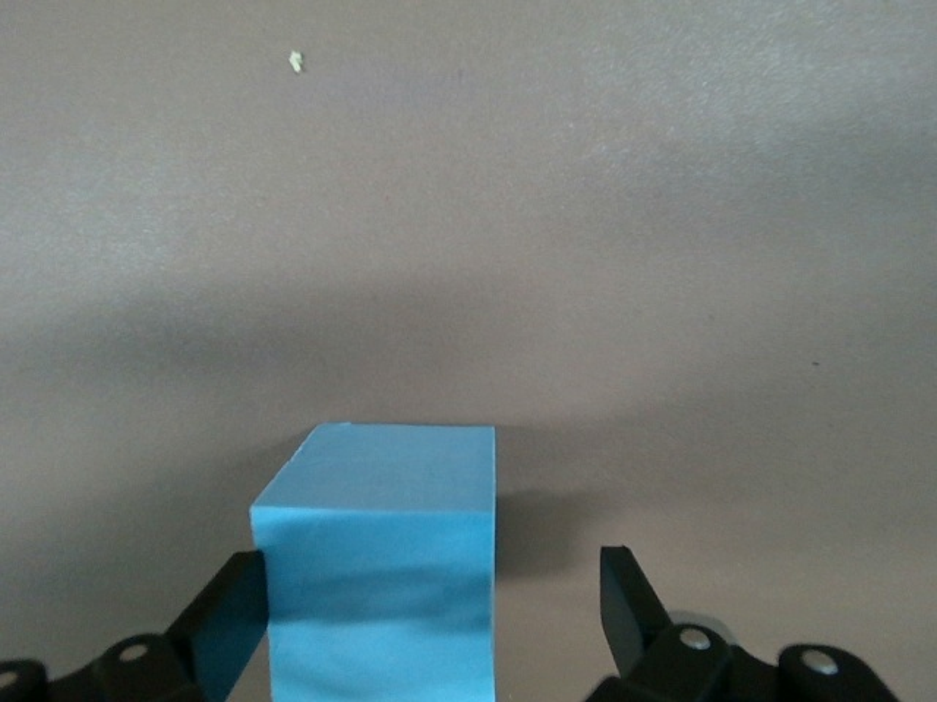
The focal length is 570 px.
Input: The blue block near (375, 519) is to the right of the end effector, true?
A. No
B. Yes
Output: A. No
